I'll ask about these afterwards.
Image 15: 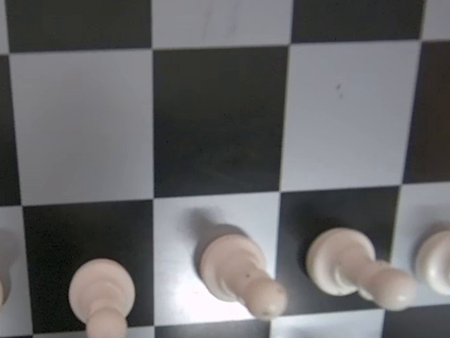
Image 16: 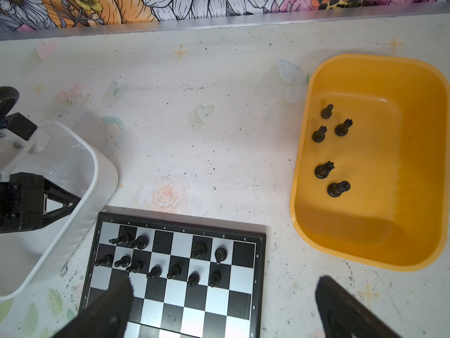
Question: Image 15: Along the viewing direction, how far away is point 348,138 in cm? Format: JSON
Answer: {"result_cm": 11.6}

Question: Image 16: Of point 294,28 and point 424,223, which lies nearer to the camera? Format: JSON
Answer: {"result": "point 424,223"}

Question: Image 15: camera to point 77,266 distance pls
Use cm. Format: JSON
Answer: {"result_cm": 9.5}

